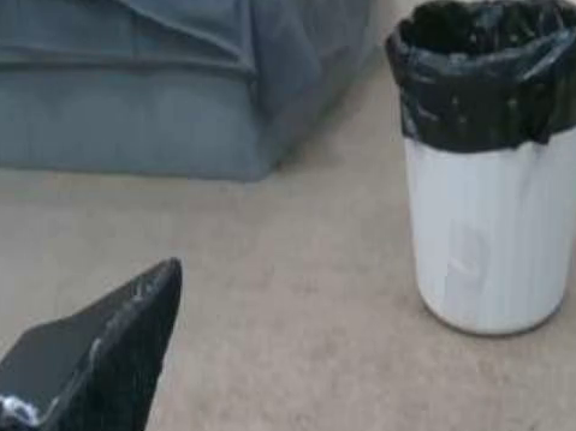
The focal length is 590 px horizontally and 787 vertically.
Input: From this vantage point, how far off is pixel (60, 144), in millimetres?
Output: Pixel (60, 144) sits about 1293mm away.
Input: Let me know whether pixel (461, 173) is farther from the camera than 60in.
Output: no
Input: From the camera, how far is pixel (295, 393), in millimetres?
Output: It's about 664mm away.
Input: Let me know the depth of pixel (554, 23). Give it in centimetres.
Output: Approximately 72.0cm.
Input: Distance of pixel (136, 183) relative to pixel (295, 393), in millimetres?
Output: It's about 650mm.
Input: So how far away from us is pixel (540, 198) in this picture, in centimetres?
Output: 61.7cm, roughly.
